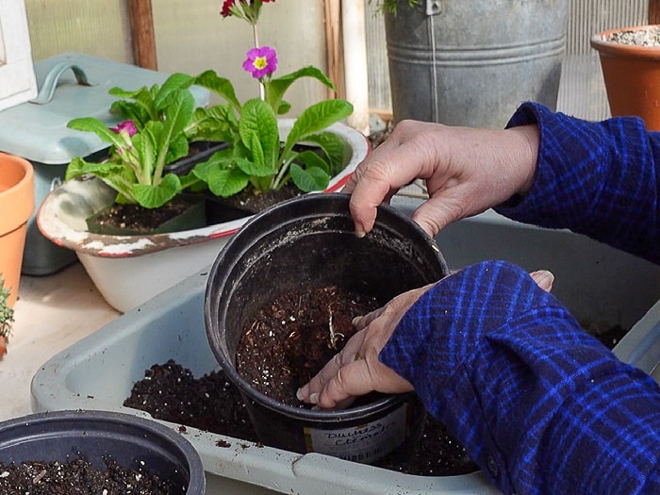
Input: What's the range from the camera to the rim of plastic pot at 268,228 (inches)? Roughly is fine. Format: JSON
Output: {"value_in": 39}
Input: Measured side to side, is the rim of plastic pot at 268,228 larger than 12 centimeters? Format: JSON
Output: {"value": true}
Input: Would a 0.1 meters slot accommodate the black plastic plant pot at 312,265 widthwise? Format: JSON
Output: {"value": false}
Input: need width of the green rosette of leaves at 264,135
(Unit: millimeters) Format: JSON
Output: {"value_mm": 181}
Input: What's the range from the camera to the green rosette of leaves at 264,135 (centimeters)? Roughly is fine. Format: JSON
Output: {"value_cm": 148}
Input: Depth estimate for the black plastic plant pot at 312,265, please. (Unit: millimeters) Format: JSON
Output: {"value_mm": 1036}
